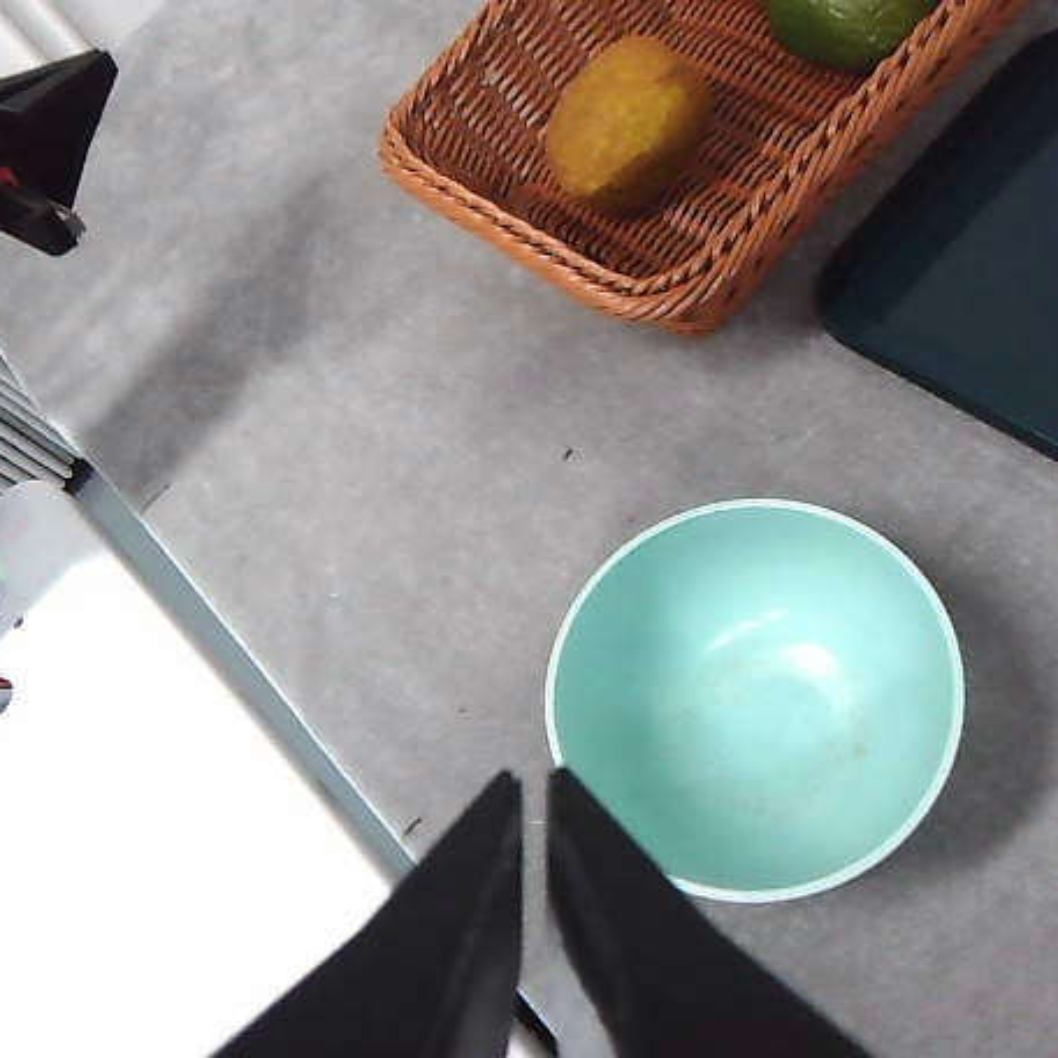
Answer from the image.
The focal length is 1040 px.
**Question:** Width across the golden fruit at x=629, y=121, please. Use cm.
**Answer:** 6.0cm

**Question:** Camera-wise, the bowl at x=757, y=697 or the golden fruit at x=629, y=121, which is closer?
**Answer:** the bowl

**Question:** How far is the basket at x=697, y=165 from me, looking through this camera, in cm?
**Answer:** 45.4cm

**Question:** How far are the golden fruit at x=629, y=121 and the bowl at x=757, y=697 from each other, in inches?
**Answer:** 9.1in

